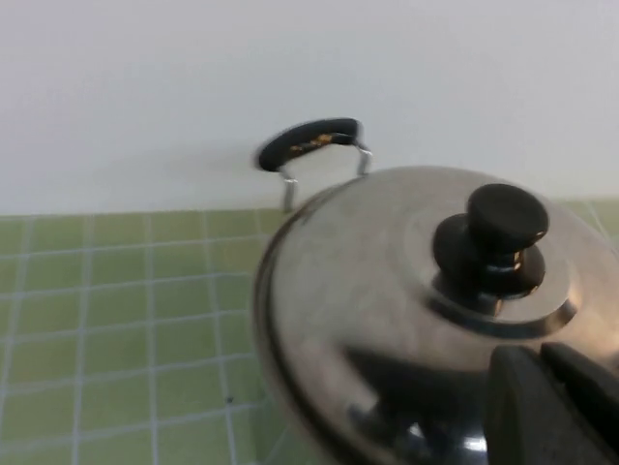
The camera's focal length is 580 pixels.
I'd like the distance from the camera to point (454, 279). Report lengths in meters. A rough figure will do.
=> ~0.29 m.
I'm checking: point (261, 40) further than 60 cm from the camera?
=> No.
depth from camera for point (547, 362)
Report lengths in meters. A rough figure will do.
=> ~0.10 m.
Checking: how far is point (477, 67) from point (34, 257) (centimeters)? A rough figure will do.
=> ~42 cm.
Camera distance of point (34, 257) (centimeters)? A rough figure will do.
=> ~52 cm.
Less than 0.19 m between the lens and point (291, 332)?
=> No.
